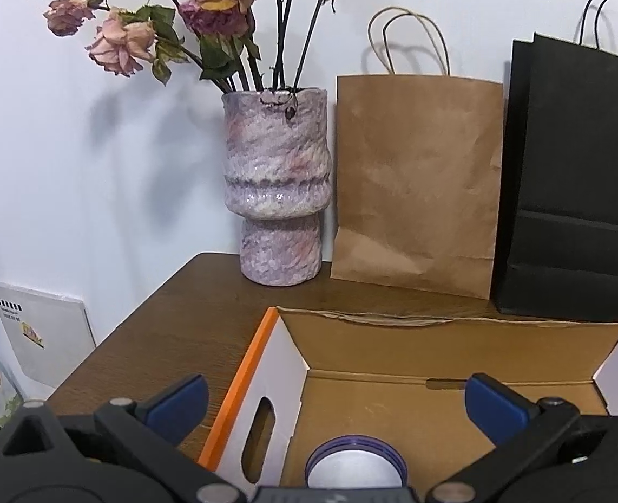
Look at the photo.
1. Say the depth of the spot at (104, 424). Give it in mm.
~80 mm
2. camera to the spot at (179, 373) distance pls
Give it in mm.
~364 mm
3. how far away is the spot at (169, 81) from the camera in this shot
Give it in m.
~0.578 m
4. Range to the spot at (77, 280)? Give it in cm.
~79.2 cm
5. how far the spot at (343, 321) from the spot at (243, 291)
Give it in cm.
~21.9 cm
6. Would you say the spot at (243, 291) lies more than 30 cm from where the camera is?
Yes
